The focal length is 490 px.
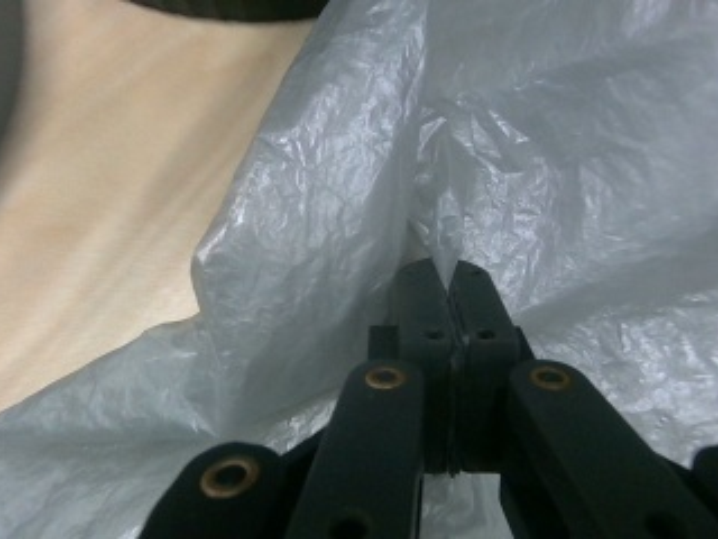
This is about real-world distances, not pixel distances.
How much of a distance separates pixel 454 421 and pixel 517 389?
0.051 feet

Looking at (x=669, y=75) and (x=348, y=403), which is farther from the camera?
(x=669, y=75)

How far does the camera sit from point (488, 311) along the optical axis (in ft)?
0.275

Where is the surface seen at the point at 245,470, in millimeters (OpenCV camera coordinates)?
(-14, 24, 60)

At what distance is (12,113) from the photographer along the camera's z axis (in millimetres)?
153

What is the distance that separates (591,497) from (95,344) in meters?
0.133

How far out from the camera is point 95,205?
15.0 cm

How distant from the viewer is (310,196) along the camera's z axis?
0.102 metres

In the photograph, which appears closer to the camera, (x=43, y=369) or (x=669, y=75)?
(x=43, y=369)

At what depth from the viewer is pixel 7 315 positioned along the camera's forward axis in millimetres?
140

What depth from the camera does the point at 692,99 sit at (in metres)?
0.159

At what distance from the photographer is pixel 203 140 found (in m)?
0.158

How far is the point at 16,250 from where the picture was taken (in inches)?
5.70

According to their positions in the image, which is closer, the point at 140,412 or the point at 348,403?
the point at 348,403

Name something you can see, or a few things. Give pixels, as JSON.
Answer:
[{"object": "grey plastic bag", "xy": [636, 203]}]

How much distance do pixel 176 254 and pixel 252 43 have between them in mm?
77

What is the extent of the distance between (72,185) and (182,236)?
3.6 centimetres

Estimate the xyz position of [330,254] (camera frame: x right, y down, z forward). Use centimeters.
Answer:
(-0.6, -0.3, 10.3)
